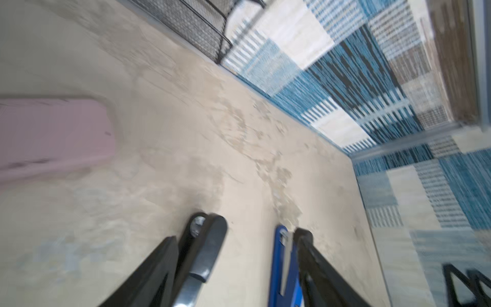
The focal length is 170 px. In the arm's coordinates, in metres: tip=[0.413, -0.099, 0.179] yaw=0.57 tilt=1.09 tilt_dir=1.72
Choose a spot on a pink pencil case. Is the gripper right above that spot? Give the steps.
Pink pencil case: at (53, 135)
Spot straight below the gripper: (150, 247)
Gap right in the picture ≈ -0.114 m
Gap up in the picture ≈ 0.089 m
Picture right, in the arm's axes = (cos(yaw), sin(yaw)) = (cos(0.57), sin(0.57)) = (0.842, 0.540)
Picture up, in the arm's axes = (-sin(yaw), cos(yaw)) = (-0.540, 0.842)
Move = gap right × picture right + gap up × picture up = -0.114 × (0.842, 0.540) + 0.089 × (-0.540, 0.842) = (-0.144, 0.013) m
New position = tip + move = (0.413, -0.099) + (-0.144, 0.013) = (0.269, -0.086) m
Length of the move = √((-0.144)² + 0.013²) = 0.145 m
Lined up (within 0.02 m)? 0.145 ≥ 0.02, so no
